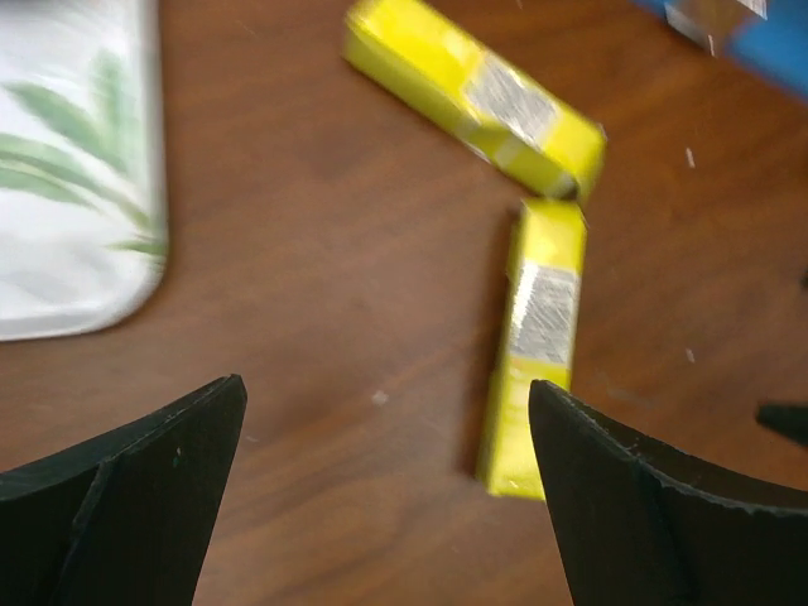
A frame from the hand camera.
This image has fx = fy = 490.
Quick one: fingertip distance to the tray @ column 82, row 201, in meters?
Around 0.214 m
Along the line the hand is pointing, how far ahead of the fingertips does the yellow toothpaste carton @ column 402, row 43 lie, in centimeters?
Around 21.4 cm
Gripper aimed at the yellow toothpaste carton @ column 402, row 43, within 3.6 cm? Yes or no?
Yes
